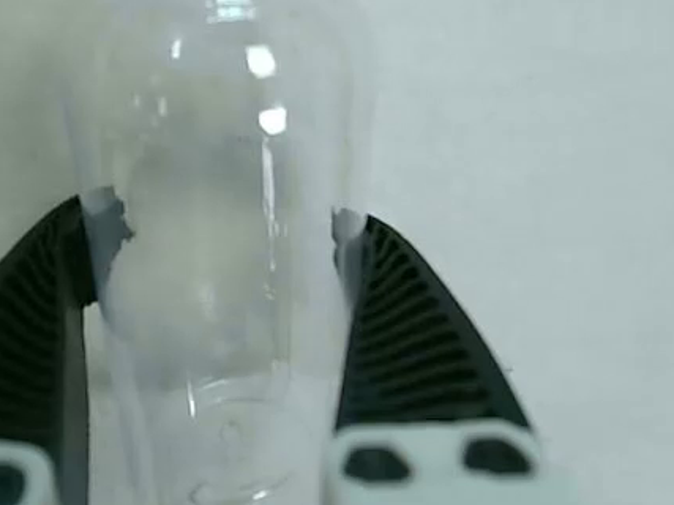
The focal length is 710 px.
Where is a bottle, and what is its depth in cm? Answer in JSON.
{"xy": [218, 128], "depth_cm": 13.7}
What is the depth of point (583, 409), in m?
0.170
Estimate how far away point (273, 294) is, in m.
0.149
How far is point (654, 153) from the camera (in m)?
0.151
